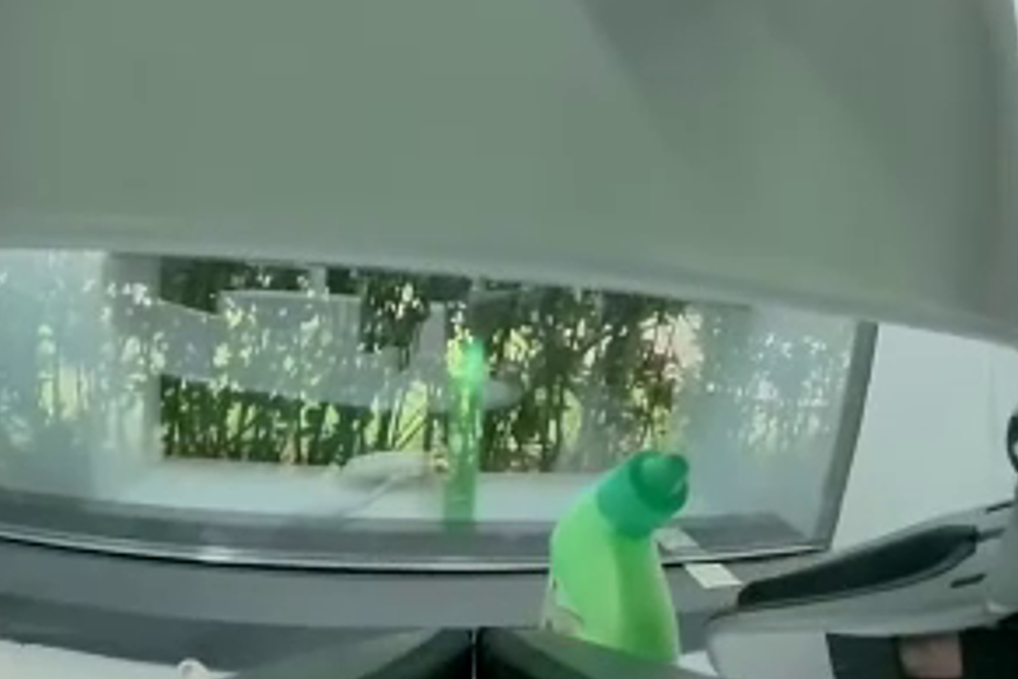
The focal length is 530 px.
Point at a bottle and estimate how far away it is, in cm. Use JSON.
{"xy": [620, 568], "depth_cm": 21.7}
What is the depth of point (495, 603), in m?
0.422
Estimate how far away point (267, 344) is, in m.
0.494
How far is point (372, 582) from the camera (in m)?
0.423
